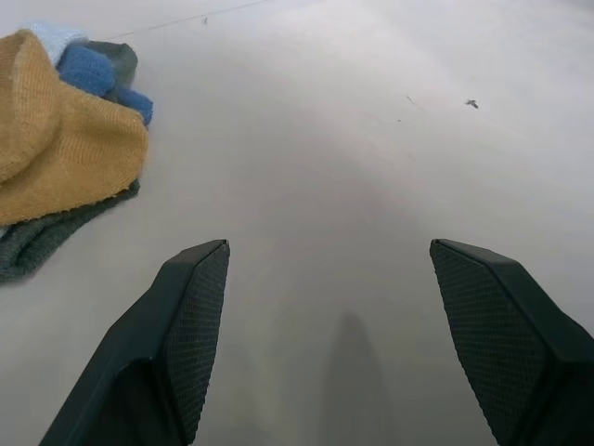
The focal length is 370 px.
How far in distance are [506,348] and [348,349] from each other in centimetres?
5.8

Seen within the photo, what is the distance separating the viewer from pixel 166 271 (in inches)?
2.99

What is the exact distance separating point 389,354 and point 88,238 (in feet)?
0.407

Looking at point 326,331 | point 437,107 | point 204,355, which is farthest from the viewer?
point 437,107

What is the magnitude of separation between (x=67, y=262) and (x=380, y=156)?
14.5cm

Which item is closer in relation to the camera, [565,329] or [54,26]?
[565,329]

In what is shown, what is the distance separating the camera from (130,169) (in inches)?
6.28

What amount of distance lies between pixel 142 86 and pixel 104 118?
6.6 centimetres

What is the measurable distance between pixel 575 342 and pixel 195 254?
75 mm

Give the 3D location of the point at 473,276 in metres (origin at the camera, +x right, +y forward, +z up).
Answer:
(0.039, 0.080, -0.011)

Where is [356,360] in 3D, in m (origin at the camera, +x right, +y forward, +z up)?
(0.019, 0.117, -0.043)

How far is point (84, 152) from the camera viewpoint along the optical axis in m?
0.153

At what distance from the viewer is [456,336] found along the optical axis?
90 mm

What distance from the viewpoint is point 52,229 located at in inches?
5.78

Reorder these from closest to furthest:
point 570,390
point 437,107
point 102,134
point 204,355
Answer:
point 570,390 < point 204,355 < point 102,134 < point 437,107

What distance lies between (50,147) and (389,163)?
148 millimetres

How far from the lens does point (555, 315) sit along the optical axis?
0.207 ft

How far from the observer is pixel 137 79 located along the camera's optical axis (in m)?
0.226

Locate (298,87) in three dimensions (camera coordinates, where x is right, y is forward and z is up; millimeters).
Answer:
(2, 222, 82)

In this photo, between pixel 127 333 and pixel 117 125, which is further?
pixel 117 125

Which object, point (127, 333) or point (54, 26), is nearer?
point (127, 333)

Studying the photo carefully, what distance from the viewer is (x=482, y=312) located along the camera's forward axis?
3.01 inches

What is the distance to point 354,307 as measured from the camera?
5.05 inches
